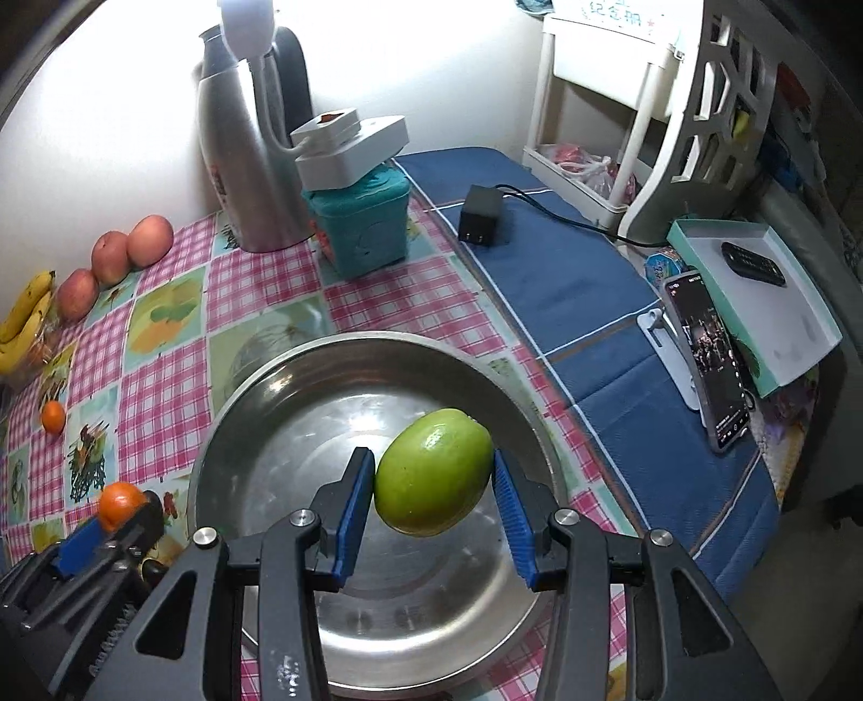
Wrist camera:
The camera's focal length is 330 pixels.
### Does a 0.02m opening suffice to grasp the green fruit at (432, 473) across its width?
No

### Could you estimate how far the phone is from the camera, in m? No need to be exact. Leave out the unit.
0.22

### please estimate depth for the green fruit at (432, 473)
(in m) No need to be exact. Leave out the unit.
0.10

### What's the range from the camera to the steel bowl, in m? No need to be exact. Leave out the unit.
0.16

